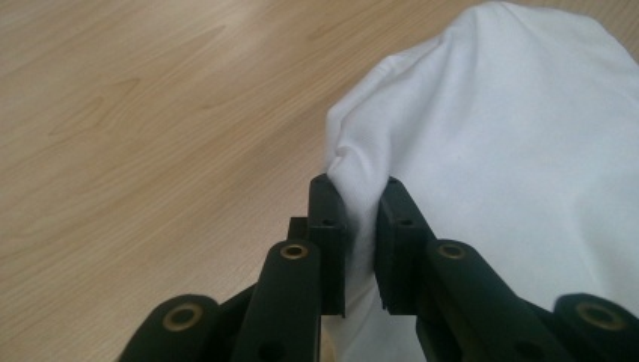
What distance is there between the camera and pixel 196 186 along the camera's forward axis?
182mm

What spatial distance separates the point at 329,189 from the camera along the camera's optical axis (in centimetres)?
9.4

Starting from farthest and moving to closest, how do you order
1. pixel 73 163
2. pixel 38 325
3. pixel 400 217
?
1. pixel 73 163
2. pixel 38 325
3. pixel 400 217

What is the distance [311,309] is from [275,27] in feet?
0.751

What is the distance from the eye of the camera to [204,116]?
7.99 inches

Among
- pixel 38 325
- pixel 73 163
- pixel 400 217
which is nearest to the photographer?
pixel 400 217

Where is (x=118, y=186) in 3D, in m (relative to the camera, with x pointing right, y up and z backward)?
(-0.112, -0.003, -0.181)

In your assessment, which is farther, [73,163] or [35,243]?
[73,163]

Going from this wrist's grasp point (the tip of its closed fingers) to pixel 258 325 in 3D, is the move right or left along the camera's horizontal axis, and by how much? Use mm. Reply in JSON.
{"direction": "left", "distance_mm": 20}

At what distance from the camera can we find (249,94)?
0.692 feet

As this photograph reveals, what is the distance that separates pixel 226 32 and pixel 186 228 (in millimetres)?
147

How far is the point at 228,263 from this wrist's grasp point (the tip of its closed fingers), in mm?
83

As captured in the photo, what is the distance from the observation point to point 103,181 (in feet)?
0.597

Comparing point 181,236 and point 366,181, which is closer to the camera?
point 366,181

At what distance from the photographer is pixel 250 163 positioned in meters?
0.189

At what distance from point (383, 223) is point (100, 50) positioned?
0.242m

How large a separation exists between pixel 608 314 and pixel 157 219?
0.590 feet

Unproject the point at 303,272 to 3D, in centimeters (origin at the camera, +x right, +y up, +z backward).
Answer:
(-0.3, -1.8, -6.5)

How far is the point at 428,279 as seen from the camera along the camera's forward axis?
0.224 feet

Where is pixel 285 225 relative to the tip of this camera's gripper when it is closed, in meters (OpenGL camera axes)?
(-0.028, -0.016, -0.060)

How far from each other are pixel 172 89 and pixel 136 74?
0.029m

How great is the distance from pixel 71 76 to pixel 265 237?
0.174 m

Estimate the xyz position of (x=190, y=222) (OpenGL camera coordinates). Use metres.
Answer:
(-0.069, -0.022, -0.173)

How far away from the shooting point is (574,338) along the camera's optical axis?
0.052m

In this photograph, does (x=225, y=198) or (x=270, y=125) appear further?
(x=270, y=125)

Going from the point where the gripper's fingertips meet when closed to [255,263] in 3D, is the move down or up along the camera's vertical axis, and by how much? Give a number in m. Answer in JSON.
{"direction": "down", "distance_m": 0.034}

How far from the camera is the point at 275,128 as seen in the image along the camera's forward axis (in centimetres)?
20.0
